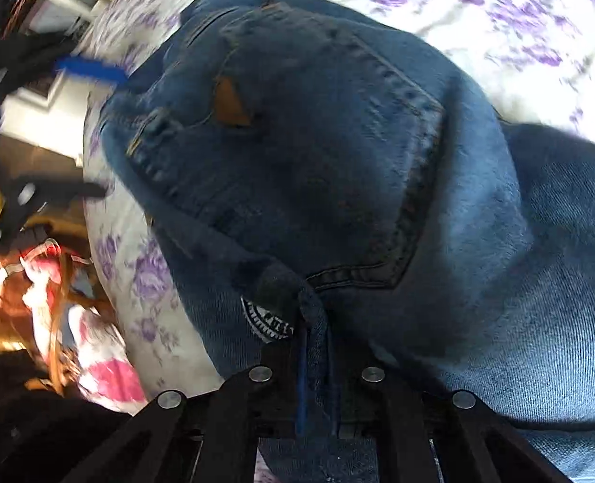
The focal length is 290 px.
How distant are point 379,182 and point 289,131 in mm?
49

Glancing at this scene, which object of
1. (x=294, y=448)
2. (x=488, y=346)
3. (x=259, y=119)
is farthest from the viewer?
(x=259, y=119)

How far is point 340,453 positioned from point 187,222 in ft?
0.411

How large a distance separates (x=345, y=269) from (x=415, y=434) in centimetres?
7.0

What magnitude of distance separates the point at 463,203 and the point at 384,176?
0.102 ft

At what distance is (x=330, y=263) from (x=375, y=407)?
6.1 centimetres

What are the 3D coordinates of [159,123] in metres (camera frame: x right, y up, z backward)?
(-0.078, 0.065, -0.141)

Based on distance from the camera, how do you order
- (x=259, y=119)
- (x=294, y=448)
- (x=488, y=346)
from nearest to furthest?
(x=488, y=346), (x=294, y=448), (x=259, y=119)

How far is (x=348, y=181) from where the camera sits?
0.367ft

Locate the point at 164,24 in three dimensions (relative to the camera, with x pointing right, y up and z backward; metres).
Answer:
(-0.208, 0.328, -0.322)

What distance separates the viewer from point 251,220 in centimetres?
13.0

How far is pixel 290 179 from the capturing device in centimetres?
12.6

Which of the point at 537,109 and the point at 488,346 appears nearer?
the point at 488,346

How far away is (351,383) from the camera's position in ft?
0.245

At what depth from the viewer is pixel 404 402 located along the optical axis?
0.202 ft

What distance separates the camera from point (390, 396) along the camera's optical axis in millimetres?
64

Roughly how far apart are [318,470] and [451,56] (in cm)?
23.1

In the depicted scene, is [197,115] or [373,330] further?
[197,115]

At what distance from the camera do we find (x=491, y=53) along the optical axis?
4.80 inches

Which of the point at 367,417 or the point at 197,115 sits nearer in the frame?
the point at 367,417

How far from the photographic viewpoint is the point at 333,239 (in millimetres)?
116

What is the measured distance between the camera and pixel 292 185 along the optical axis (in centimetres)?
12.5

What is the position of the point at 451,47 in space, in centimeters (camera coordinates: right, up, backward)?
(9.4, 12.2, -13.4)
